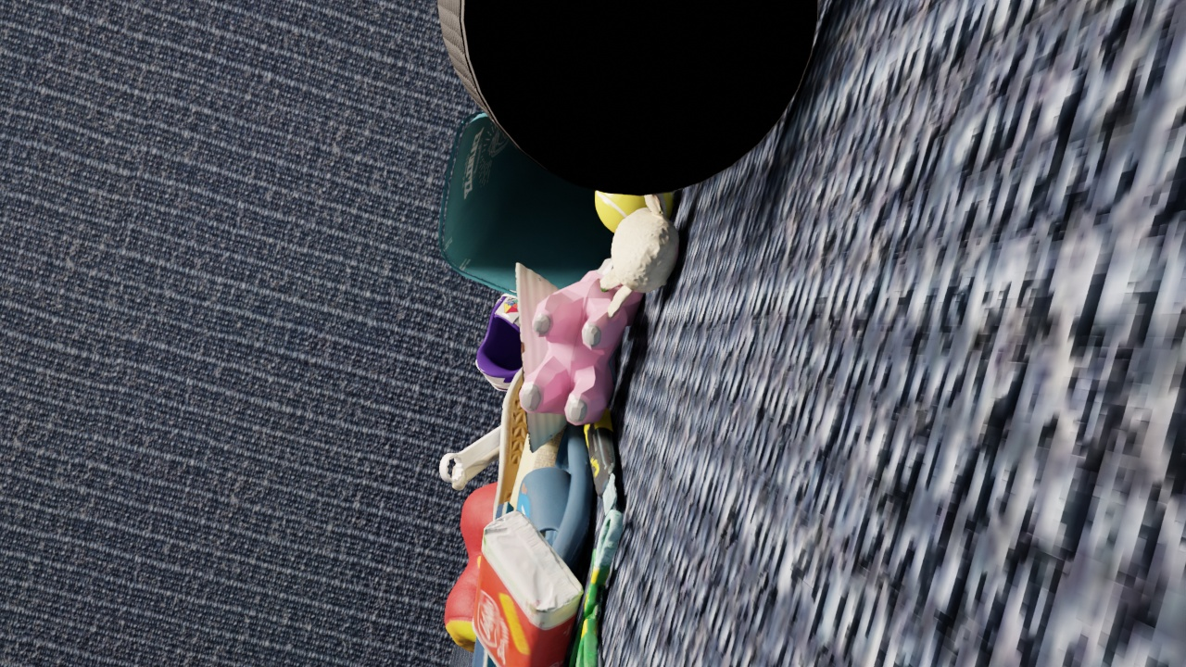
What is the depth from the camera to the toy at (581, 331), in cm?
69.5
